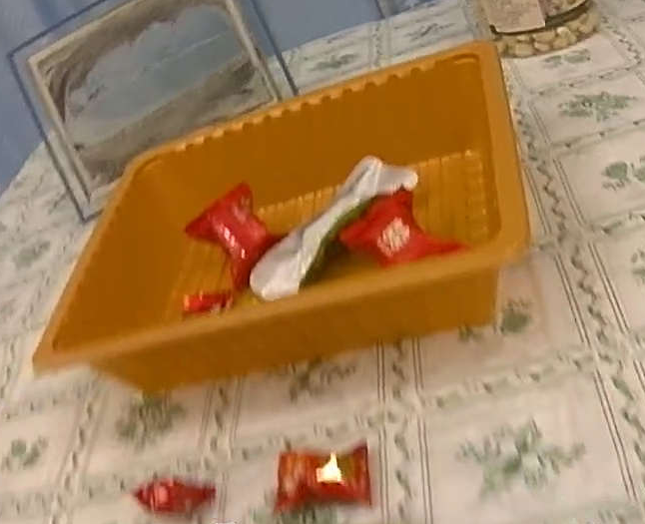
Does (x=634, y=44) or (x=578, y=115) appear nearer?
(x=578, y=115)

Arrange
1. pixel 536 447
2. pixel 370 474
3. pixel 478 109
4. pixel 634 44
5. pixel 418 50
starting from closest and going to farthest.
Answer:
pixel 536 447 → pixel 370 474 → pixel 478 109 → pixel 634 44 → pixel 418 50

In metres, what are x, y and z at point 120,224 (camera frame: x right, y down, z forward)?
(-0.135, -0.027, 0.488)

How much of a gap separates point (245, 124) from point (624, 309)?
286 millimetres

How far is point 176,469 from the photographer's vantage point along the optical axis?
0.372m

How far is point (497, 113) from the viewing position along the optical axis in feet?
1.249

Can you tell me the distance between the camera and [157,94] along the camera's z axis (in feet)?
2.047

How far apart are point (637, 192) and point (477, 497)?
20.6 cm

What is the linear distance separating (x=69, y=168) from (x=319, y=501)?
435mm

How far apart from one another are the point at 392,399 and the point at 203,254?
22.3 centimetres

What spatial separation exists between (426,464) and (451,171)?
223 millimetres

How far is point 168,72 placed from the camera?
0.621 metres

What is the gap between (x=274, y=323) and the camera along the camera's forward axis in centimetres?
35.8

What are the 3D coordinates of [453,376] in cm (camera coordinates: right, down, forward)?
(6.1, 5.3, 34.2)

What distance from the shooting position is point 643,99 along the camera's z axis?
0.457m

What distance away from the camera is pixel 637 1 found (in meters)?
0.585

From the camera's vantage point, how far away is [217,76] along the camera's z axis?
2.041ft

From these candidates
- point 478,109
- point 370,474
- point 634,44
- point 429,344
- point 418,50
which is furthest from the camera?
point 418,50

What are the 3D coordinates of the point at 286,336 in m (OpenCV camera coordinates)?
(-0.018, 0.037, 0.372)

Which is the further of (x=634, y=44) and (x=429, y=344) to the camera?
(x=634, y=44)

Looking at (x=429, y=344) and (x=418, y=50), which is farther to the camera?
(x=418, y=50)

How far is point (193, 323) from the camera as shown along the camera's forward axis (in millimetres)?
353

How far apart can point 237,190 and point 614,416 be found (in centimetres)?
29.4
